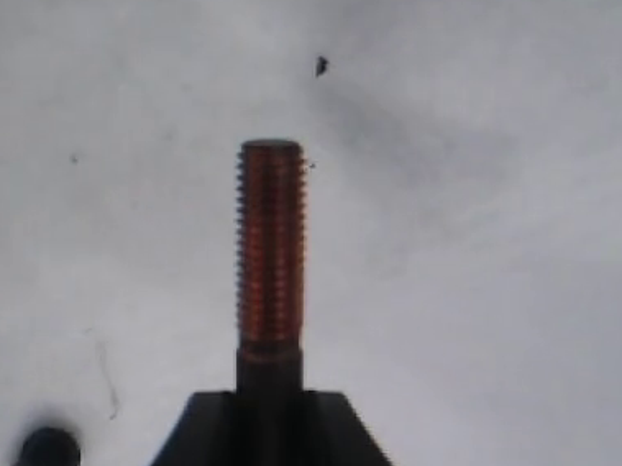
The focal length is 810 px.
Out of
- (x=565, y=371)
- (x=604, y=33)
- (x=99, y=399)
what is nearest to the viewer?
(x=604, y=33)

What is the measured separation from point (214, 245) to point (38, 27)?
0.07 m

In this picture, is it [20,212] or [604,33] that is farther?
[20,212]

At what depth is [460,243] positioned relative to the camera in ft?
0.64

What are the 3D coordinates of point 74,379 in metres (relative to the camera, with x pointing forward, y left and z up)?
(0.233, 0.069, -0.043)

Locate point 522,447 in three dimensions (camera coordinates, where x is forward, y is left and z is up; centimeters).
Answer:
(22.3, -5.6, -5.7)

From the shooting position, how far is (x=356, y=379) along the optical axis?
0.22 meters

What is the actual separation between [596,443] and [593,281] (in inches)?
2.01

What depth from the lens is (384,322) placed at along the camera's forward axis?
0.683 feet

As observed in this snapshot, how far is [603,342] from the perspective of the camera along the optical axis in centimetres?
20.3

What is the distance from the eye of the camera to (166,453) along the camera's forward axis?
9.5cm

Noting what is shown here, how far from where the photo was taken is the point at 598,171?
0.18 metres

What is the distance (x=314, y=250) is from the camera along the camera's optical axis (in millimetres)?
200

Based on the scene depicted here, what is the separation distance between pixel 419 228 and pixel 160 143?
0.212 ft

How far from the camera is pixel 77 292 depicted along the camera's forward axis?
21.6 cm

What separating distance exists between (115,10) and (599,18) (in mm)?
101

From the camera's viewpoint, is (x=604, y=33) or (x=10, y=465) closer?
(x=604, y=33)

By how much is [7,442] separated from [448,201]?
0.16 meters

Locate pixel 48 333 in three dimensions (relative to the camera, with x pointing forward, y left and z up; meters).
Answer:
(0.225, 0.074, -0.029)

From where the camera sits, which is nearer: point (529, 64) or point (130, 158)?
point (529, 64)

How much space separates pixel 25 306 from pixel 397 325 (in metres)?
0.10

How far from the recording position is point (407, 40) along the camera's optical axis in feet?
0.56

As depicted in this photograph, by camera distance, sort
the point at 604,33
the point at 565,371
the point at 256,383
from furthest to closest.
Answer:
the point at 565,371, the point at 604,33, the point at 256,383
